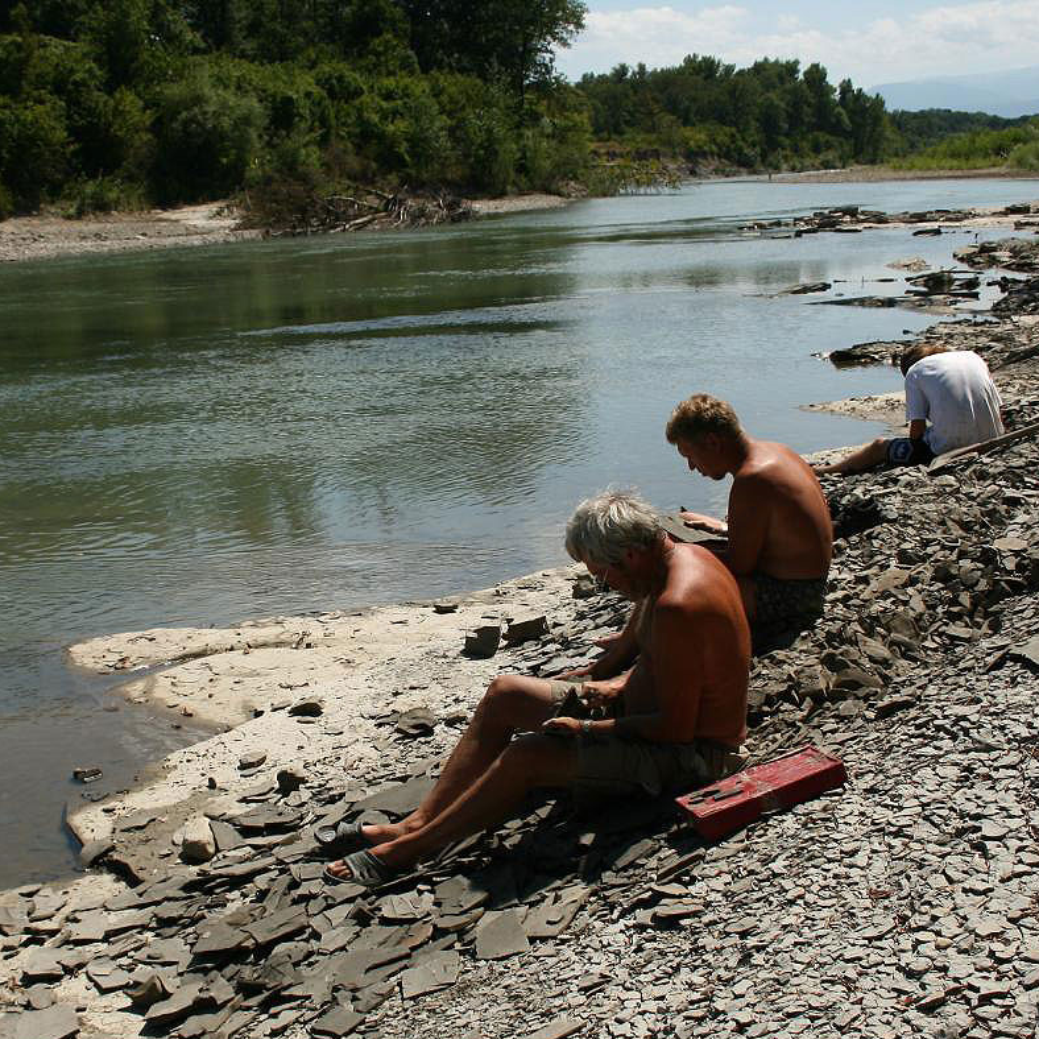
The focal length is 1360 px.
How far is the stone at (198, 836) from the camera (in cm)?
630.5
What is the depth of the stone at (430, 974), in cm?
473.0
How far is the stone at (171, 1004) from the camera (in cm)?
512.9
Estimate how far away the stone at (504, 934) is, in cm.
474.2
